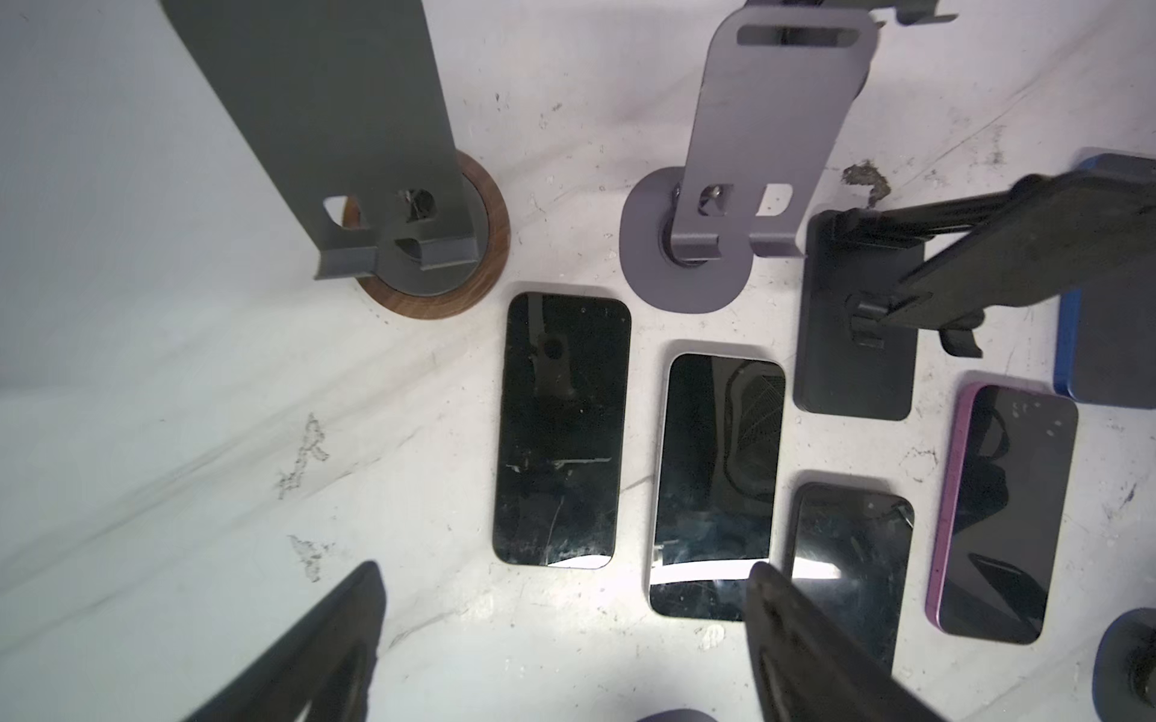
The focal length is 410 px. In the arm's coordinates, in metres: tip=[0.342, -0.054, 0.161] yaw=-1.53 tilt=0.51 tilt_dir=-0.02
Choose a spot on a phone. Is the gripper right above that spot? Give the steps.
Phone: at (1013, 437)
Going straight down, the gripper lands at: (554, 460)
Gap right in the image ≈ 0.283 m
Gap up in the image ≈ 0.010 m
Image right, in the arm's axes = (cos(yaw), sin(yaw)) = (cos(-1.53), sin(-1.53)) = (0.041, -0.999)
Image up, in the arm's axes = (-sin(yaw), cos(yaw)) = (0.999, 0.041)
Move = gap right × image right + gap up × image up = 0.283 × (0.041, -0.999) + 0.010 × (0.999, 0.041) = (0.022, -0.282) m
Target = tip + move = (0.342, -0.054) + (0.022, -0.282) = (0.364, -0.336) m
Distance to move = √(0.022² + (-0.282)²) = 0.283 m
Lined up (within 0.02 m)? 0.283 ≥ 0.02, so no
